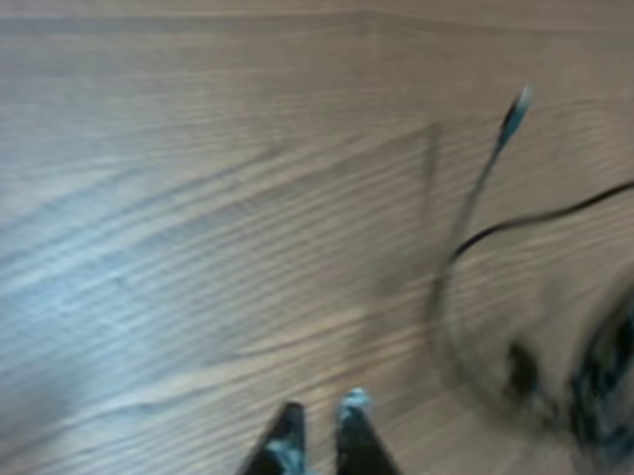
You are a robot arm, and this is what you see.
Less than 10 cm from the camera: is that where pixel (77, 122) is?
No
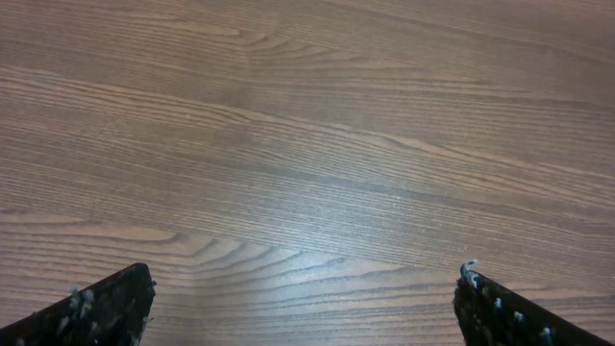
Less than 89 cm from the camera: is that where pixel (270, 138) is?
Yes
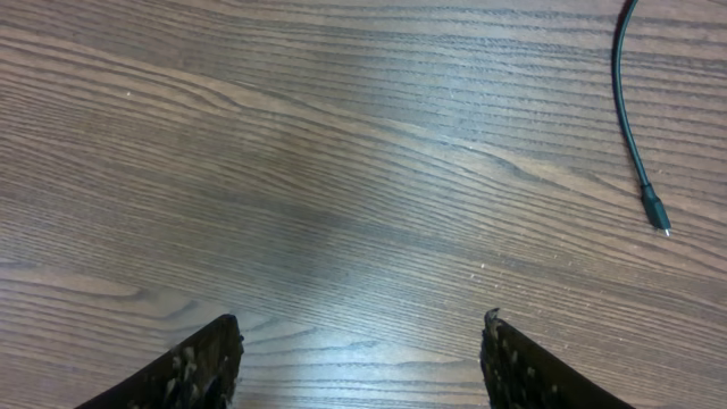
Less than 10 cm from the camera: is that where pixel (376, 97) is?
No
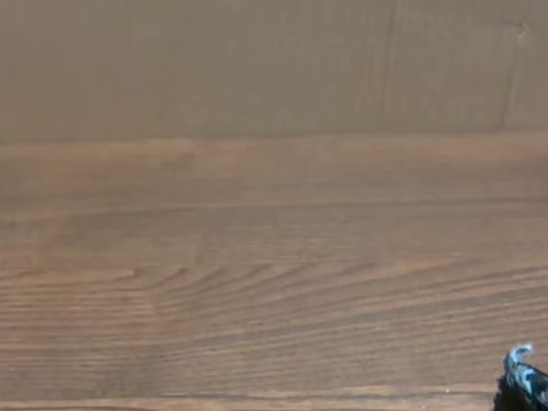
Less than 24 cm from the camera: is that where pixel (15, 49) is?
No
